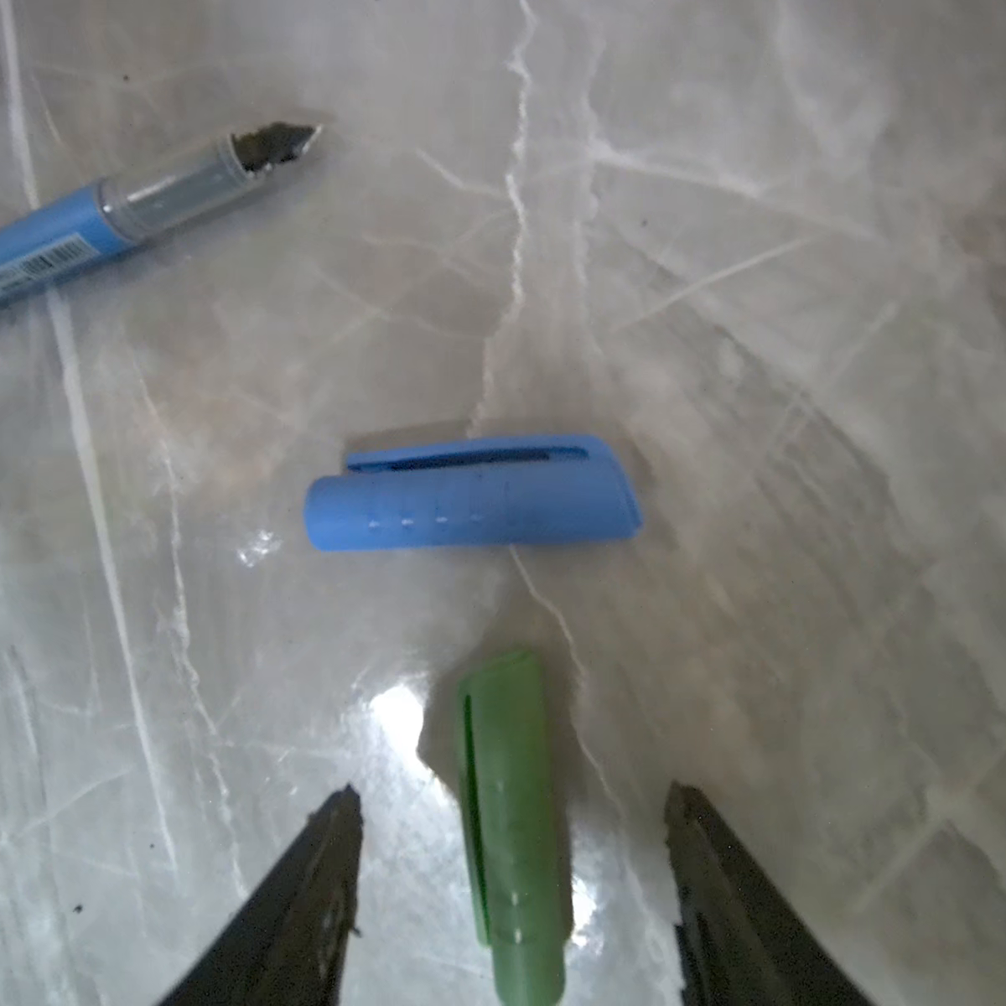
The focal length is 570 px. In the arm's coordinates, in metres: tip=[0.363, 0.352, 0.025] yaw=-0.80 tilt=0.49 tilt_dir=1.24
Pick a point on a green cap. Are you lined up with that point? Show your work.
Green cap: pixel (511, 810)
Spot straight below the gripper: (506, 812)
Offset right in the image ≈ 0.001 m
Offset up in the image ≈ 0.001 m
Image right, in the arm's axes = (cos(yaw), sin(yaw)) = (cos(-0.80), sin(-0.80)) = (0.697, -0.717)
Image up, in the arm's axes = (-sin(yaw), cos(yaw)) = (0.717, 0.697)
Move = offset right · image right + offset up · image up = 0.001 · (0.697, -0.717) + 0.001 · (0.717, 0.697) = (0.001, 0.000) m
New position = tip + move = (0.363, 0.352) + (0.001, 0.000) = (0.364, 0.352) m
Length of the move = √(0.001² + 0.000²) = 0.001 m
Lined up (within 0.02 m)? 0.001 < 0.02, so yes
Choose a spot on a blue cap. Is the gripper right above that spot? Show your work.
Blue cap: pixel (470, 491)
Spot straight below the gripper: (506, 812)
Offset right in the image ≈ -0.006 m
Offset up in the image ≈ 0.052 m
Image right, in the arm's axes = (cos(yaw), sin(yaw)) = (cos(-0.80), sin(-0.80)) = (0.697, -0.717)
Image up, in the arm's axes = (-sin(yaw), cos(yaw)) = (0.717, 0.697)
Move = offset right · image right + offset up · image up = -0.006 · (0.697, -0.717) + 0.052 · (0.717, 0.697) = (0.033, 0.041) m
New position = tip + move = (0.363, 0.352) + (0.033, 0.041) = (0.396, 0.393) m
Length of the move = √(0.033² + 0.041²) = 0.053 m
Lined up (within 0.02 m)? 0.053 ≥ 0.02, so no
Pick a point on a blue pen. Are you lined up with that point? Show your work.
Blue pen: pixel (54, 248)
Spot straight below the gripper: (506, 812)
Offset right in the image ≈ -0.091 m
Offset up in the image ≈ 0.097 m
Image right, in the arm's axes = (cos(yaw), sin(yaw)) = (cos(-0.80), sin(-0.80)) = (0.697, -0.717)
Image up, in the arm's axes = (-sin(yaw), cos(yaw)) = (0.717, 0.697)
Move = offset right · image right + offset up · image up = -0.091 · (0.697, -0.717) + 0.097 · (0.717, 0.697) = (0.006, 0.133) m
New position = tip + move = (0.363, 0.352) + (0.006, 0.133) = (0.369, 0.485) m
Length of the move = √(0.006² + 0.133²) = 0.133 m
Lined up (within 0.02 m)? 0.133 ≥ 0.02, so no
